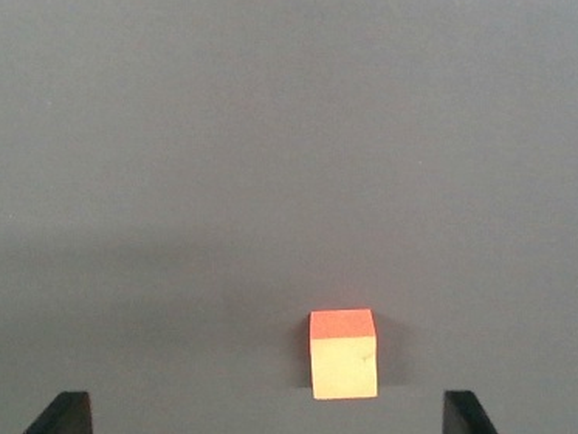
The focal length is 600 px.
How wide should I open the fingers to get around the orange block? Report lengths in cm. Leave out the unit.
6.0
